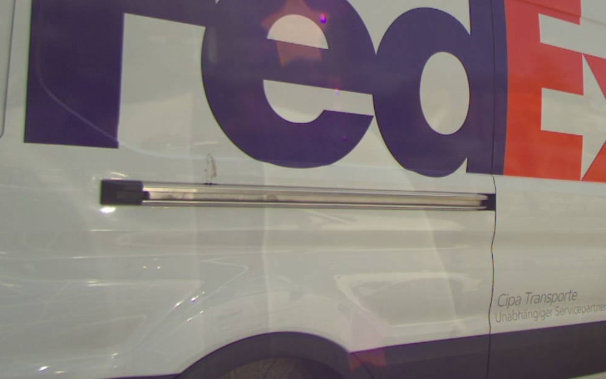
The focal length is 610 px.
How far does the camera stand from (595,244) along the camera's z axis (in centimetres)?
278

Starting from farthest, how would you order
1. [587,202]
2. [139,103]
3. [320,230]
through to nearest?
[587,202] > [320,230] > [139,103]

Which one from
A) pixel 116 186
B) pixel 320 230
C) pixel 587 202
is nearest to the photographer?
pixel 116 186

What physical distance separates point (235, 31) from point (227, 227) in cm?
59

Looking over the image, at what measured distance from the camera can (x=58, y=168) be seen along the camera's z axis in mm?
1671

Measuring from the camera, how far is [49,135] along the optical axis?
1.69 metres

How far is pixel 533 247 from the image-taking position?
101 inches

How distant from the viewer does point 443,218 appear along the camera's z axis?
2298mm

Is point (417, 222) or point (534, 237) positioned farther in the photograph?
point (534, 237)

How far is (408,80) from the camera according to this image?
223cm

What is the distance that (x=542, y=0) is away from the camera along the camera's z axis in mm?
2579

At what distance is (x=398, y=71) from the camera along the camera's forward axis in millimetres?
2177

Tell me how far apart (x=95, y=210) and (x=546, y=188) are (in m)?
1.85

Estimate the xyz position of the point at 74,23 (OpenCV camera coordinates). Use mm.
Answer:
(-633, -448, 1735)

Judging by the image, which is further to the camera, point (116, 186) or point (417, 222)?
point (417, 222)

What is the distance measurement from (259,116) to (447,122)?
78cm

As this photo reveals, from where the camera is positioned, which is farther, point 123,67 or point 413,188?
point 413,188

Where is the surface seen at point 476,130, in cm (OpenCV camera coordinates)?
(71, -23, 240)

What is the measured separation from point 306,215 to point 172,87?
584mm

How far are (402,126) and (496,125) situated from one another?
49 cm

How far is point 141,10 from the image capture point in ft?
5.84

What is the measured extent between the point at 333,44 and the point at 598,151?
1506 millimetres

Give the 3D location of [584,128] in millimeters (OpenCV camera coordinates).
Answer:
(1315, -271, 2717)
